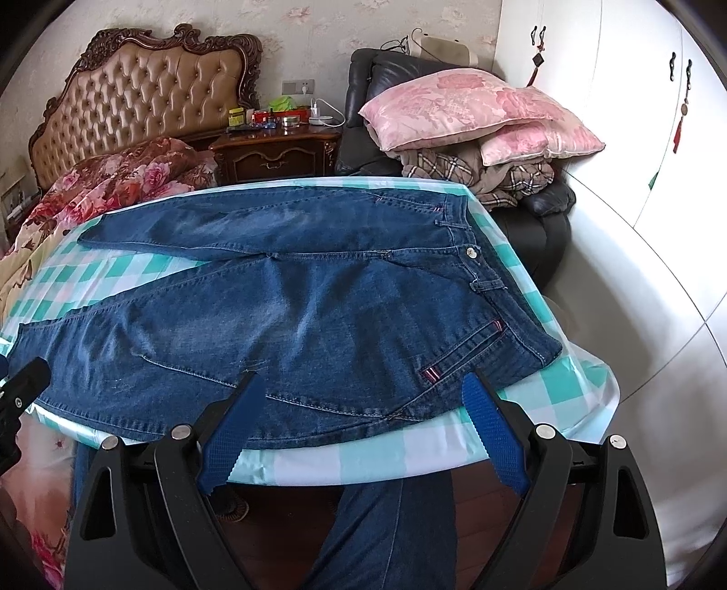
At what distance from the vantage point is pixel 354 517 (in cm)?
24.9

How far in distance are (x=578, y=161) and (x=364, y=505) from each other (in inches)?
48.09

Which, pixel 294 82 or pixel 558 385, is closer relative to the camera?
pixel 558 385

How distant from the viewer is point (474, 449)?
0.698 ft

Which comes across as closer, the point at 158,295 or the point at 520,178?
the point at 158,295

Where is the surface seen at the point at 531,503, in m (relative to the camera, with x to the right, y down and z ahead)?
(0.038, 0.046, 0.043)

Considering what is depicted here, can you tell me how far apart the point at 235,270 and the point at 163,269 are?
147mm

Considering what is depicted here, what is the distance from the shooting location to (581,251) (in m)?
0.819

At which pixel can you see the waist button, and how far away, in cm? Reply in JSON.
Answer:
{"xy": [471, 252], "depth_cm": 37.6}

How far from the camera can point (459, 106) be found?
0.639m

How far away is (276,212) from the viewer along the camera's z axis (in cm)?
45.8

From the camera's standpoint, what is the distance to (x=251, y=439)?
0.683ft

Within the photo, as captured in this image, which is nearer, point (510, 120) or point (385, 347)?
point (385, 347)

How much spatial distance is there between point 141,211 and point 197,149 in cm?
104.5

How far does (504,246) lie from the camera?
1.389ft

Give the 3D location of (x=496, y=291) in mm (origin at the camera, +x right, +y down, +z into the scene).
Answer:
(170, -12, 335)

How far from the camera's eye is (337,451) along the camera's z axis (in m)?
0.212

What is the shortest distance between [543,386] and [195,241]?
0.537 meters
